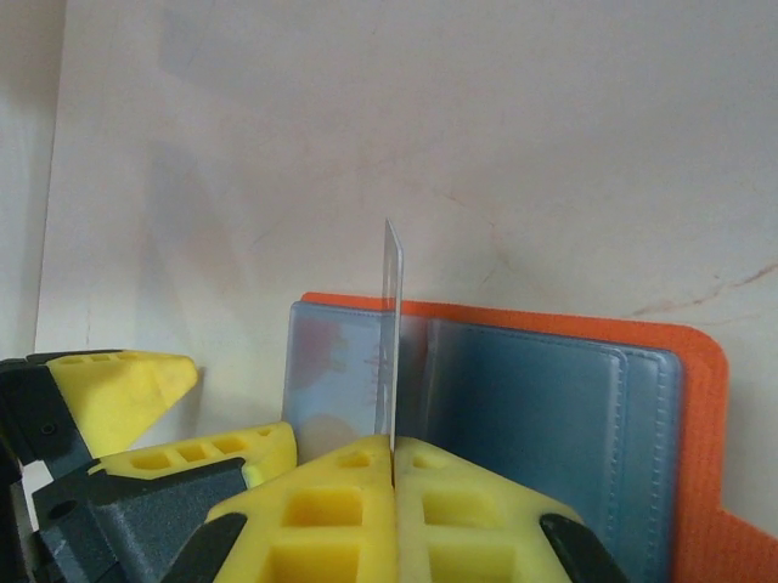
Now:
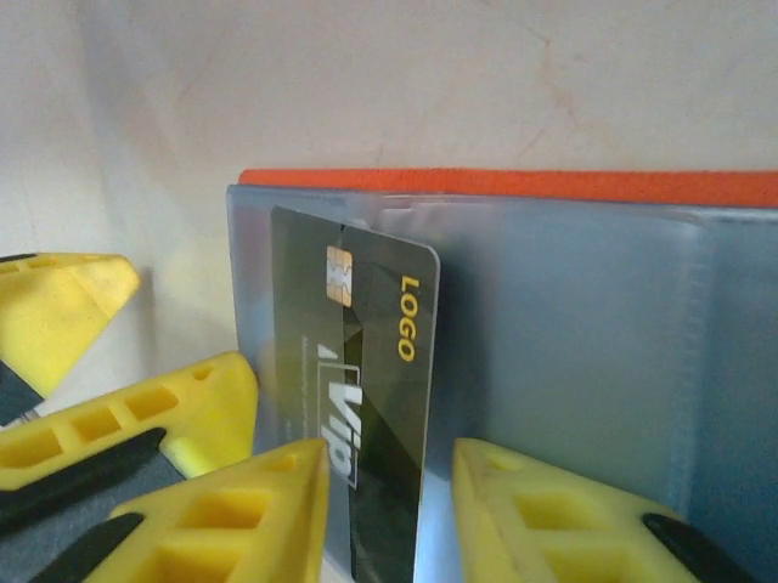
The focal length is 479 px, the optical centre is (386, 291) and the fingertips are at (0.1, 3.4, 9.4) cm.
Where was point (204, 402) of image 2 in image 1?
[268, 448]
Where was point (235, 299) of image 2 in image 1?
[285, 387]
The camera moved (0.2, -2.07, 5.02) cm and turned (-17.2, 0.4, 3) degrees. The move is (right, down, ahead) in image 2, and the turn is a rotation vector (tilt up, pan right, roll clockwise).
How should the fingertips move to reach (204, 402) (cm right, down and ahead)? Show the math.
In image 1: (268, 448)
Lens distortion: small
Corrected for the turn = (268, 448) rotated by (17.2, -0.4, -3) degrees = (275, 305)
Disparity in y = 305 - 402 = -97 px
Pixels from centre = 305 - 291 = 14 px
Depth = (focal length * move down - pixels from centre * move ahead) / disparity = (479 * (-2.07) - 14 * 5.02) / (-97) = (-991.53 - 70.28) / (-97) = -1061.81 / (-97) = 10.9 cm
Right of the camera = (x - centre x) * depth / focal length = (204 - 386) * 10.9 / 479 = -4.1 cm
Down from the camera = (y - centre y) * depth / focal length = (402 - 291) * 10.9 / 479 = 2.5 cm
From the fingertips = (right, down, depth) - fingertips = (-4.1, 2.5, 10.9) - (0.1, 3.4, 9.4) = (-4.2, -0.9, 1.5) cm
Would closing now pinch that exact spot? no
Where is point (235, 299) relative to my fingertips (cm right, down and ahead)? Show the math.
In image 1: (285, 387)
Lens distortion: small
Corrected for the turn = (285, 387) rotated by (17.2, -0.4, -3) degrees = (284, 247)
Disparity in y = 247 - 299 = -52 px
Pixels from centre = 247 - 291 = -44 px
Depth = (focal length * move down - pixels from centre * move ahead) / disparity = (479 * (-2.07) - (-44) * 5.02) / (-52) = (-991.53 - (-220.88)) / (-52) = -770.65 / (-52) = 14.8 cm
Right of the camera = (x - centre x) * depth / focal length = (235 - 386) * 14.8 / 479 = -4.7 cm
Down from the camera = (y - centre y) * depth / focal length = (299 - 291) * 14.8 / 479 = 0.2 cm
From the fingertips = (right, down, depth) - fingertips = (-4.7, 0.2, 14.8) - (0.1, 3.4, 9.4) = (-4.8, -3.2, 5.4) cm
Would closing now pinch that exact spot? no
